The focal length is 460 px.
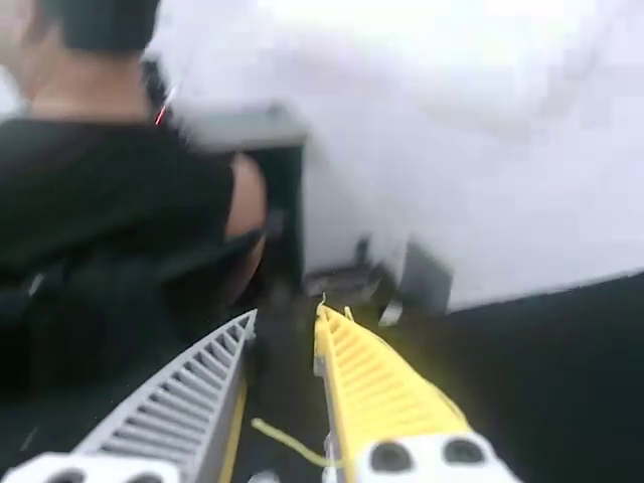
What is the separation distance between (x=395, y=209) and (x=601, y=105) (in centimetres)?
68.5

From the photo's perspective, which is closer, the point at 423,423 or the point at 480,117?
the point at 423,423

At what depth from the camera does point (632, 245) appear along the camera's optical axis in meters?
0.771

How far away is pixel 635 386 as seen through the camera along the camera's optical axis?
47.2cm

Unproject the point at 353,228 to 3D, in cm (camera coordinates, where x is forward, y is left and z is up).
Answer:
(163.5, -15.1, 2.3)

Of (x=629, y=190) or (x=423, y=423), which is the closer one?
(x=423, y=423)

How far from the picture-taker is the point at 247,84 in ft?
5.343

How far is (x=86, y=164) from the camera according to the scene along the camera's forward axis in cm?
50.9

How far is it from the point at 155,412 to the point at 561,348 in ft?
1.804

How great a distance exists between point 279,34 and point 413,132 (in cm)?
62.5

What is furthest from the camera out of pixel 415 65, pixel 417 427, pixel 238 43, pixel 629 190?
pixel 238 43

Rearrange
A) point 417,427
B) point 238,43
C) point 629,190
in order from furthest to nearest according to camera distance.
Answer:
1. point 238,43
2. point 629,190
3. point 417,427

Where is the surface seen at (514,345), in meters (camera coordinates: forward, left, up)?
(0.539, -0.238, -0.129)

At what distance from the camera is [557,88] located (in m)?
0.856

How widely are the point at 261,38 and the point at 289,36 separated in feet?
0.319

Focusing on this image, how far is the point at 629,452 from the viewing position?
1.318 feet

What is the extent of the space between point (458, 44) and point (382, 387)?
44.28 inches

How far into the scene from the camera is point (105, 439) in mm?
86

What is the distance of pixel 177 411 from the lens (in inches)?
3.81

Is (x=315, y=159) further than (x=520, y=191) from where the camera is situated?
Yes

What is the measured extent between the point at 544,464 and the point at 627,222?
0.549 metres

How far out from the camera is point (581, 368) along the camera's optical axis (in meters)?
0.499

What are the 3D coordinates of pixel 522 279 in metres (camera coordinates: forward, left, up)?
(1.008, -0.463, -0.096)
